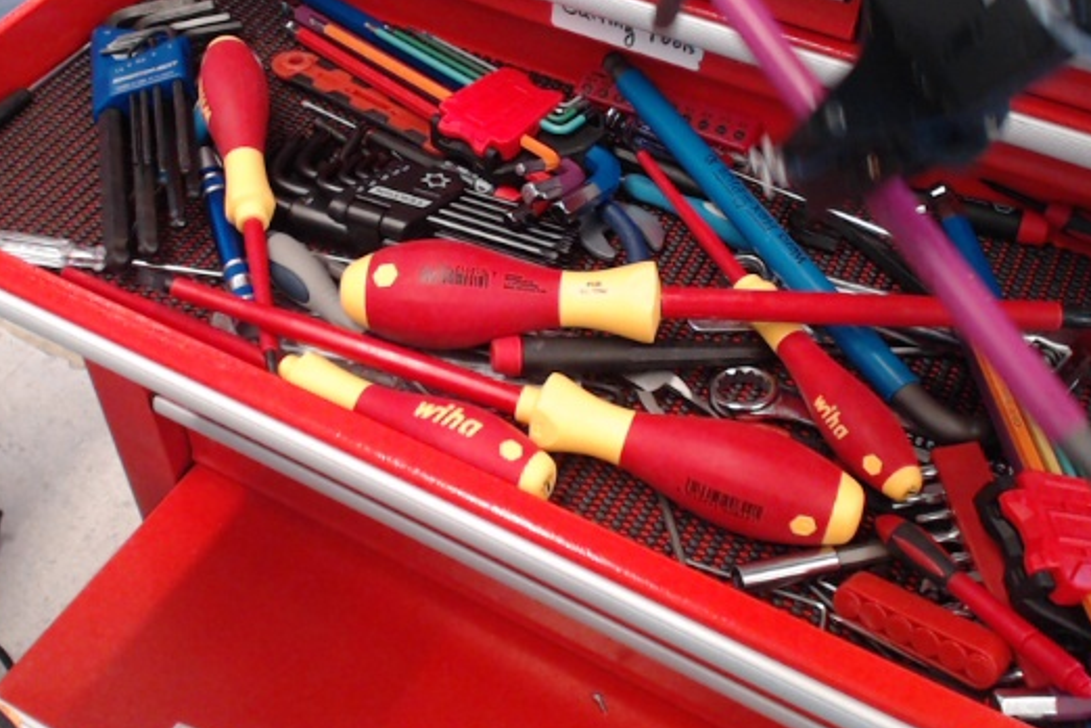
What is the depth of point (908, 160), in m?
0.32
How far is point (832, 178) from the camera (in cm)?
35.0
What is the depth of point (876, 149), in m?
0.32
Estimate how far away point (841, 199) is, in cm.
33.7
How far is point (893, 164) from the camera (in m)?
0.32
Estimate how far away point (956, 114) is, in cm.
30.3
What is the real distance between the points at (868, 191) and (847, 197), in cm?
0.8
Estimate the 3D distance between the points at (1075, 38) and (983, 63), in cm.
2.7
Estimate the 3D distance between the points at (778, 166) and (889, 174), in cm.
3.0
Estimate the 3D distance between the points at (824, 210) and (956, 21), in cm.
7.1
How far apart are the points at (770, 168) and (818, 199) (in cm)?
5.1
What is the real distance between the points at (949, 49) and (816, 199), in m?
0.07
